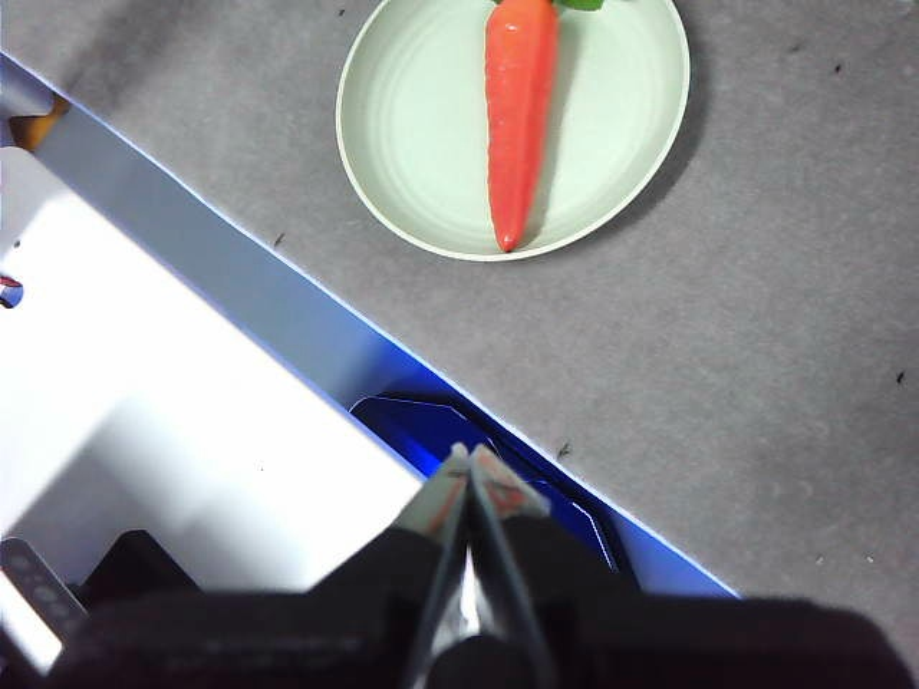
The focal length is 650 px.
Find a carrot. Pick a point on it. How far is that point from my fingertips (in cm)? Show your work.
Where the fingertips would meet: at (470, 467), depth: about 13.4 cm
Carrot: at (520, 116), depth: about 34.4 cm
Forward = object depth - fingertip depth = 34.4 - 13.4 = 21.0 cm
Right of the fingertips: about 2.6 cm
Down from the fingertips: about -14.6 cm
Distance = sqrt(forward^2 + right^2 + down^2) = sqrt(21.0^2 + 2.6^2 + (-14.6)^2) = 25.7 cm
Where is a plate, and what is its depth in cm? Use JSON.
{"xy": [418, 129], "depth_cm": 39.2}
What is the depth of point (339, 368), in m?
1.210
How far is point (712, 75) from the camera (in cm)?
35.8
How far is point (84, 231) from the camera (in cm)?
44.3
